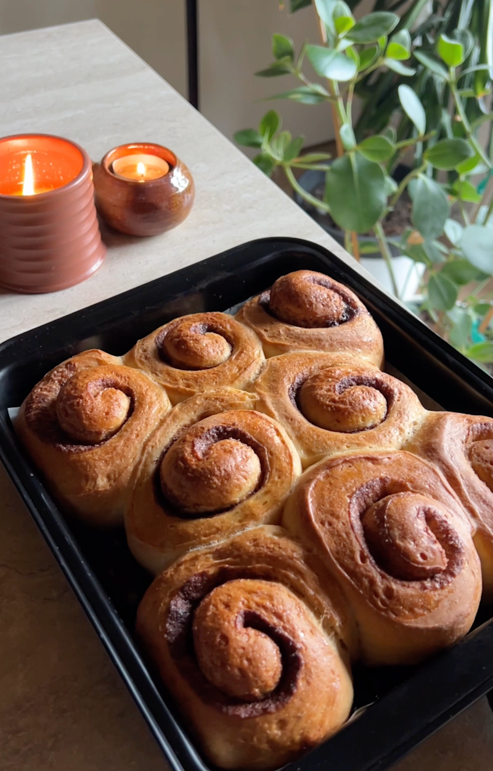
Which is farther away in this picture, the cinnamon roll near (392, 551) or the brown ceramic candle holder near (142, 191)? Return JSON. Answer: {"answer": "brown ceramic candle holder"}
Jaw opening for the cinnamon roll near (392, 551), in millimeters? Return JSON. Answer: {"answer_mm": 74}
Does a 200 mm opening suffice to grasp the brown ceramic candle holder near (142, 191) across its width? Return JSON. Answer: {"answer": true}
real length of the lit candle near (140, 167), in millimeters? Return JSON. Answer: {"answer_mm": 41}
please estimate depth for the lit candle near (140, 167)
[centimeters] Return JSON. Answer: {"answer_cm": 72.8}
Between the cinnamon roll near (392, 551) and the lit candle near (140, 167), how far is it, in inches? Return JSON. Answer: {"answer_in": 14.0}
